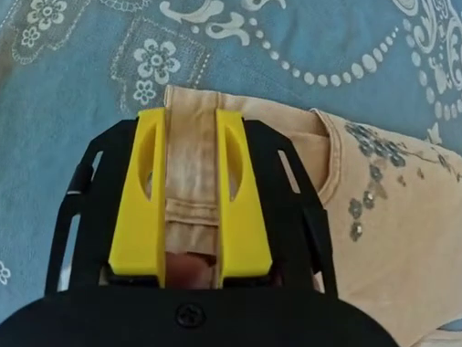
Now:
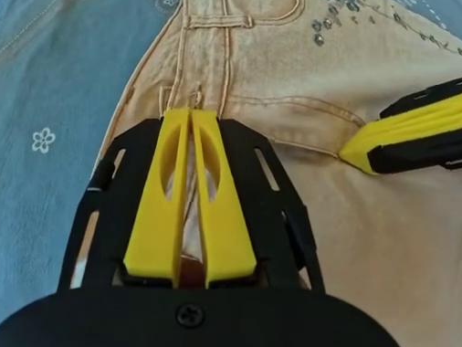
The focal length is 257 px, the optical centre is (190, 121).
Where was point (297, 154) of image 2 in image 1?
hidden
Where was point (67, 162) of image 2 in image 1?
[27, 299]
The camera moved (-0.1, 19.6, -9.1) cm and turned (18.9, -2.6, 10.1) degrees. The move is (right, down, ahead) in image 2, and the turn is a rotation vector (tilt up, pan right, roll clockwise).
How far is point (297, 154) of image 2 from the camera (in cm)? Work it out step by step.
In image 1: hidden, so can't triangulate
Depth ≈ 19.3 cm
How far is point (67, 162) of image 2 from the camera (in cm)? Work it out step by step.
In image 1: (27, 299)
Lens distortion: too large to triangulate
Depth ≈ 20.2 cm
